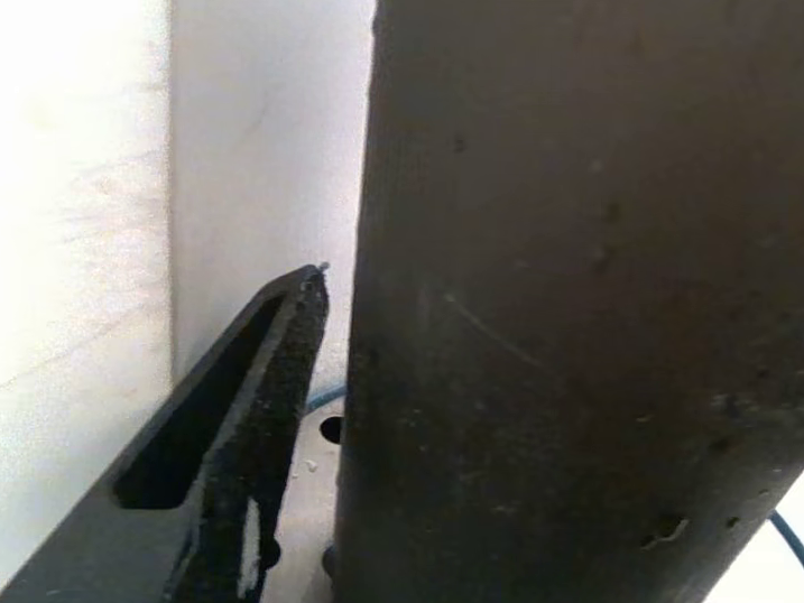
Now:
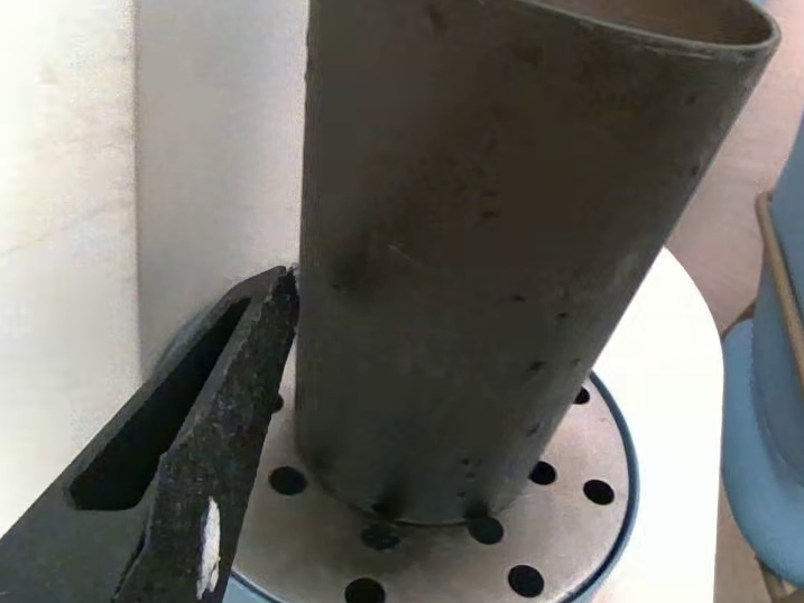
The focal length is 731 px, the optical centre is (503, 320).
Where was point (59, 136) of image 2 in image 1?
[55, 214]
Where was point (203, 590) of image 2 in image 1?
on the gripper
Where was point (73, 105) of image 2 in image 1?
[75, 165]
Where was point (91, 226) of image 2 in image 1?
[104, 347]
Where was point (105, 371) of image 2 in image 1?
hidden
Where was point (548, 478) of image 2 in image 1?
out of view
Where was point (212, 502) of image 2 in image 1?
on the gripper
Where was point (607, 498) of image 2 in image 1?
out of view
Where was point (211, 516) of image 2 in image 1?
on the gripper
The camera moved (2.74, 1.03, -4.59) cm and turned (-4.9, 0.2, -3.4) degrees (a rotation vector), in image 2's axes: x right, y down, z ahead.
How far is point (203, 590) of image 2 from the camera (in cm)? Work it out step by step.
Same point in image 1: it moves with the camera, so can't triangulate
Depth by eye ≈ 8.5 cm
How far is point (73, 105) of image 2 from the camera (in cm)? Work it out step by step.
Same point in image 1: (75, 165)
Lens distortion: small
With the camera's turn undone = (75, 165) rotated by (4.9, -0.2, 3.4) degrees = (73, 72)
Shift in y = 72 - 105 = -33 px
Pixels from centre = 72 - 320 = -248 px
Depth = (focal length × move down - pixels from centre × move ahead) / shift = (731 × 1.03 - (-248) × (-4.59)) / (-33) = (752.93 - 1138.32) / (-33) = -385.39 / (-33) = 11.7 cm
